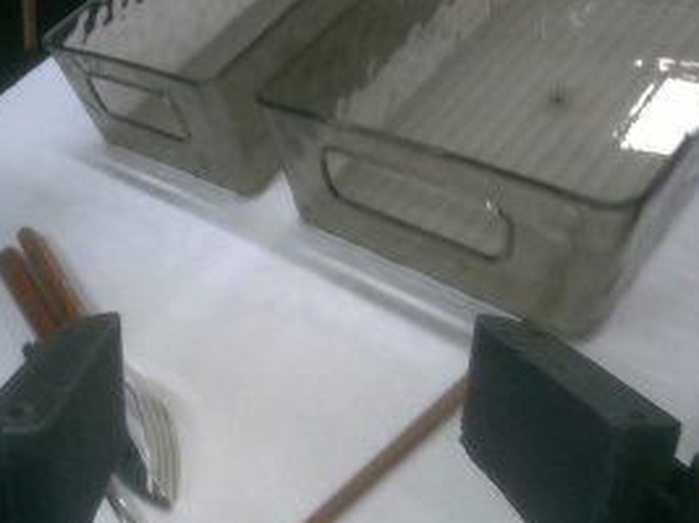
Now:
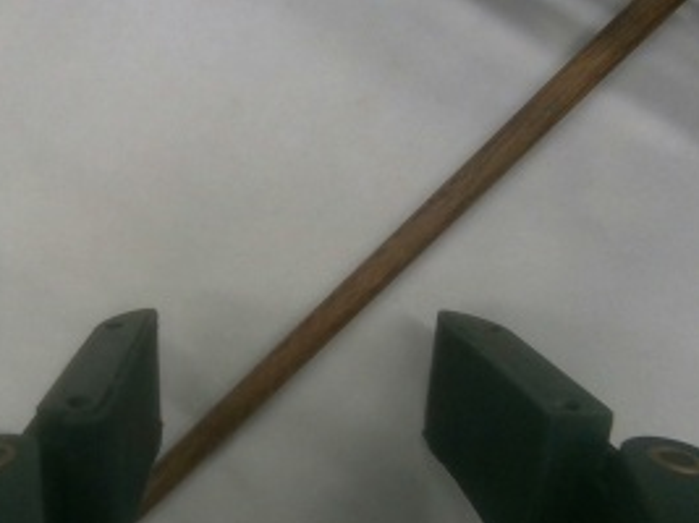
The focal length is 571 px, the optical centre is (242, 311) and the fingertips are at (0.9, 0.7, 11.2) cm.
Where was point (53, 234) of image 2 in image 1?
[230, 438]
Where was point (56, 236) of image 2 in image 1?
[231, 439]
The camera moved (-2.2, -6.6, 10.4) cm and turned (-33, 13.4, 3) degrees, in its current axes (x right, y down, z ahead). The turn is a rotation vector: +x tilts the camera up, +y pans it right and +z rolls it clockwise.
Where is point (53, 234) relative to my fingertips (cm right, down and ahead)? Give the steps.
Match in image 1: (230, 438)
Lens distortion: small
Without the rotation = (230, 438) rotated by (33, -13.4, -3) degrees = (84, 99)
Shift in y = 99 − 234 = -135 px
Pixels from centre = 99 − 311 = -212 px
Depth = (focal length × move down − pixels from centre × move ahead) / shift = (571 × (-6.6) − (-212) × 10.4) / (-135) = (-3768.6 − (-2204.8)) / (-135) = -1563.8 / (-135) = 11.6 cm
Right of the camera = (x − centre x) × depth / focal length = (53 − 242) × 11.6 / 571 = -3.8 cm
Down from the camera = (y − centre y) × depth / focal length = (234 − 311) × 11.6 / 571 = -1.6 cm
Offset = (right, down, depth) − fingertips = (-3.8, -1.6, 11.6) − (0.9, 0.7, 11.2) = (-4.7, -2.3, 0.4) cm
Between the fingers? no
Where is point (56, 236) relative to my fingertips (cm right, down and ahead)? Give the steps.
Match in image 1: (231, 439)
Lens distortion: small
Without the rotation = (231, 439) rotated by (33, -13.4, -3) degrees = (85, 100)
Shift in y = 100 − 236 = -136 px
Pixels from centre = 100 − 311 = -211 px
Depth = (focal length × move down − pixels from centre × move ahead) / shift = (571 × (-6.6) − (-211) × 10.4) / (-136) = (-3768.6 − (-2194.4)) / (-136) = -1574.2 / (-136) = 11.6 cm
Right of the camera = (x − centre x) × depth / focal length = (56 − 242) × 11.6 / 571 = -3.8 cm
Down from the camera = (y − centre y) × depth / focal length = (236 − 311) × 11.6 / 571 = -1.5 cm
Offset = (right, down, depth) − fingertips = (-3.8, -1.5, 11.6) − (0.9, 0.7, 11.2) = (-4.7, -2.2, 0.4) cm
Between the fingers? no
